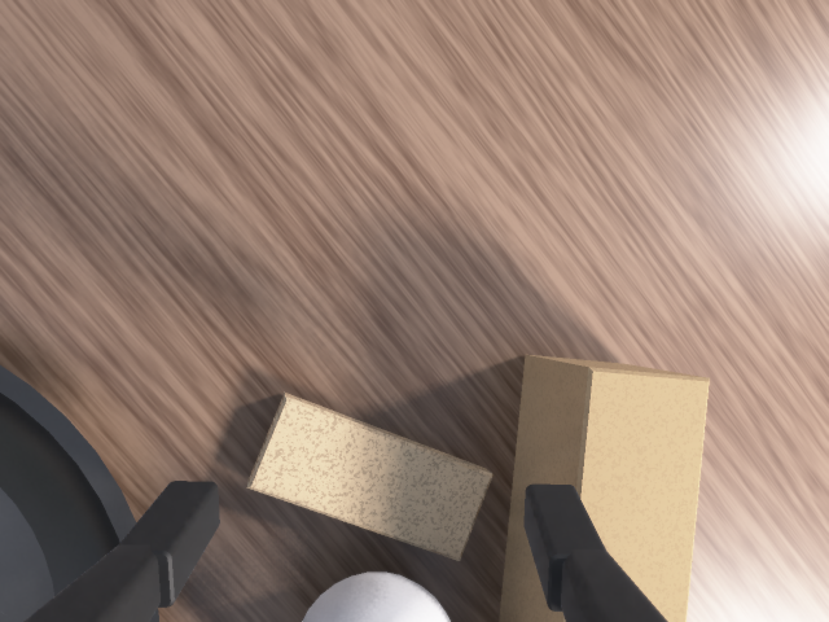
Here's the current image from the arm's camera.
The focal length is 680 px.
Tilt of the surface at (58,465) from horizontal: 34 deg
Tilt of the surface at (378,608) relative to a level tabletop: 62 deg
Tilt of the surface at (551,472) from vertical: 0 deg
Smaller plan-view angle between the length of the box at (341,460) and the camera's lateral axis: 22 deg
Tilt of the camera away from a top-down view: 12 deg
